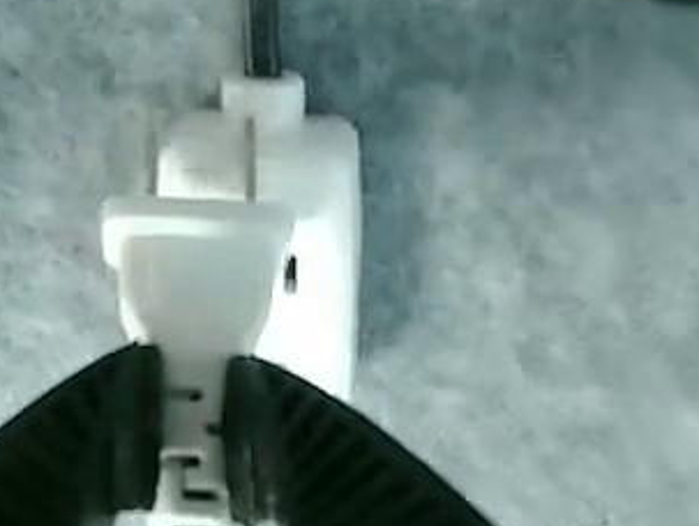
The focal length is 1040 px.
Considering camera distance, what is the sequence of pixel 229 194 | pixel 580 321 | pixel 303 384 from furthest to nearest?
1. pixel 580 321
2. pixel 229 194
3. pixel 303 384

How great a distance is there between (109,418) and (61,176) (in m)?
0.061

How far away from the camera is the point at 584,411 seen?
17.8cm

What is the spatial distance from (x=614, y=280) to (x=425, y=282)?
0.095 ft

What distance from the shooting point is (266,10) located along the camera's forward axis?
0.467 feet

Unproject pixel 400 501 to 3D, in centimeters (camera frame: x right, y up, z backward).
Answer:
(0.5, -2.3, -10.2)

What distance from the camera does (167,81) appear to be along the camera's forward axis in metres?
0.152

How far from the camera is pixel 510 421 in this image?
180mm

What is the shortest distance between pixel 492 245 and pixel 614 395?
3.4 cm

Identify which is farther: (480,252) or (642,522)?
(642,522)

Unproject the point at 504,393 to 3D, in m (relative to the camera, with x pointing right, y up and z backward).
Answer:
(0.025, -0.021, -0.178)

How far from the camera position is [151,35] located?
14.9 centimetres

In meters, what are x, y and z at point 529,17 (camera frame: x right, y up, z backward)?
(0.025, 0.034, -0.145)

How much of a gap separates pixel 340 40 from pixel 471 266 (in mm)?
42

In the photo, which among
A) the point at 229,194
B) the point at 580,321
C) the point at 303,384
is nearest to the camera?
the point at 303,384

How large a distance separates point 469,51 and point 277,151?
0.031m

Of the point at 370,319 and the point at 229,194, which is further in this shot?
the point at 370,319

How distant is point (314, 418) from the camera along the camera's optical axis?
115mm

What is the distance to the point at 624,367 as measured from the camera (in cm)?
17.3

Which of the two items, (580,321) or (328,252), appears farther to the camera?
(580,321)

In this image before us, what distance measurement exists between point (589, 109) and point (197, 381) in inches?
2.72

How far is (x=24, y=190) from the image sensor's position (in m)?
0.163

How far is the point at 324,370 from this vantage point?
161mm
